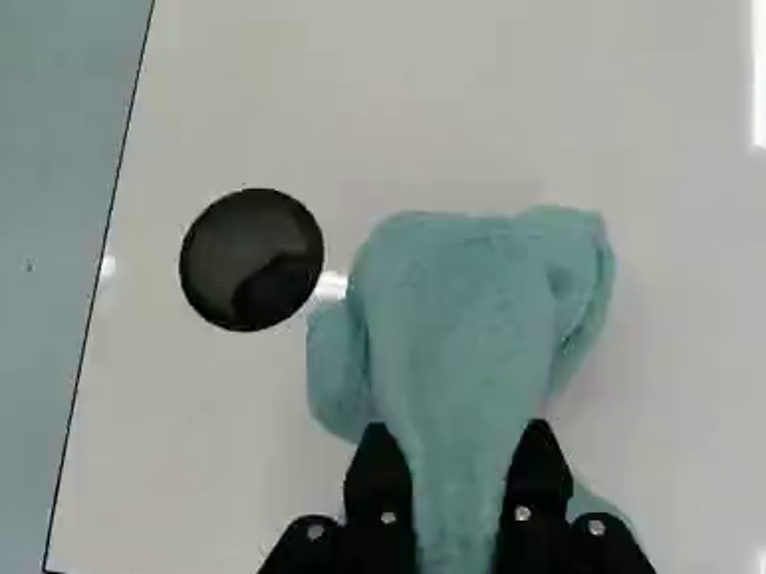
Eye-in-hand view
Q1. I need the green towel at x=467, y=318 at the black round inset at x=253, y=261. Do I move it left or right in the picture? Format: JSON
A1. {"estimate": "left"}

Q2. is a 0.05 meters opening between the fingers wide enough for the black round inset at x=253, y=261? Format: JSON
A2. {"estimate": false}

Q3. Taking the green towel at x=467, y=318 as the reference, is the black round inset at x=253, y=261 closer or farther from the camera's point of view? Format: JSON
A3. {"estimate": "farther"}

